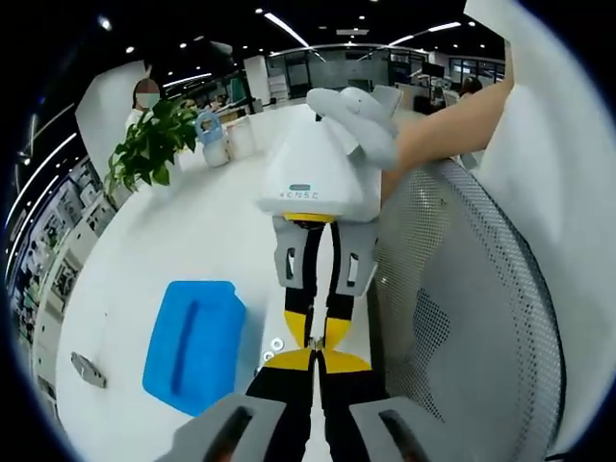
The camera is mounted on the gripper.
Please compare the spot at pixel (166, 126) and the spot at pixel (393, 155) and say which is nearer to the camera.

The spot at pixel (393, 155) is closest.

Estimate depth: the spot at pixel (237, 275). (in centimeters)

Maybe 29.5 cm.

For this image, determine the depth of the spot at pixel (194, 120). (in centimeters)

Roughly 45.6 cm from the viewpoint.

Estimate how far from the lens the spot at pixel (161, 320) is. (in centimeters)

The camera is 20.0 cm from the spot at pixel (161, 320).

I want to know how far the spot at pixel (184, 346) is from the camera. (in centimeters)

It's 21.9 cm away.

